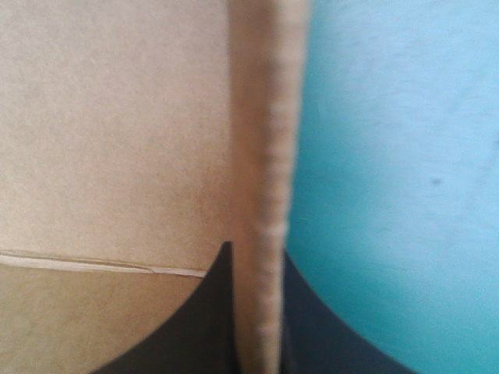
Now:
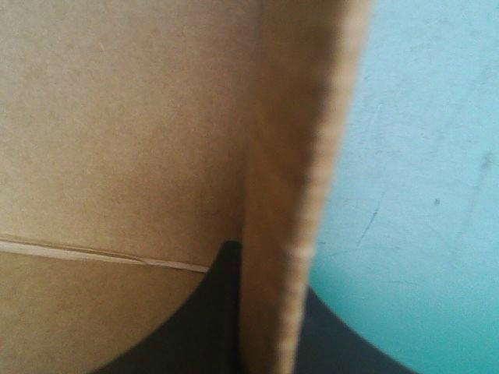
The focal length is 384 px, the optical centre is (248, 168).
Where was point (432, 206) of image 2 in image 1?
[430, 184]
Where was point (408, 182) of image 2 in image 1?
[404, 157]
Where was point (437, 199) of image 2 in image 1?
[436, 178]
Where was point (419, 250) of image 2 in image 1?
[412, 231]
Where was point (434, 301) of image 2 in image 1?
[425, 288]
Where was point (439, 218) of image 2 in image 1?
[437, 199]
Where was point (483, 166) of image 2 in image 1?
[494, 144]
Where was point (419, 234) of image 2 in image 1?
[412, 214]
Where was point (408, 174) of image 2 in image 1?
[405, 148]
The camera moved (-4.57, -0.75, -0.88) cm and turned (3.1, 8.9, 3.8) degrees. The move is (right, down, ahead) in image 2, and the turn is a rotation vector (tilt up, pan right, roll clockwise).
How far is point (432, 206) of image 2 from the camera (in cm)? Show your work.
Match in image 1: (430, 184)
Lens distortion: small
Without the rotation = (430, 184) rotated by (-3.1, -8.9, -3.8) degrees = (363, 194)
Disparity in x = 363 - 432 = -69 px
Pixels from centre = 363 - 248 = 115 px
Depth = (focal length * move right - pixels from centre * move ahead) / disparity = (384 * (-4.57) - 115 * (-0.88)) / (-69) = (-1754.88 - (-101.2)) / (-69) = -1653.68 / (-69) = 24.0 cm
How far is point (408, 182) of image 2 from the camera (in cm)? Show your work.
Match in image 1: (404, 157)
Lens distortion: small
Without the rotation = (404, 157) rotated by (-3.1, -8.9, -3.8) degrees = (338, 170)
Disparity in x = 338 - 408 = -70 px
Pixels from centre = 338 - 248 = 90 px
Depth = (focal length * move right - pixels from centre * move ahead) / disparity = (384 * (-4.57) - 90 * (-0.88)) / (-70) = (-1754.88 - (-79.2)) / (-70) = -1675.68 / (-70) = 23.9 cm
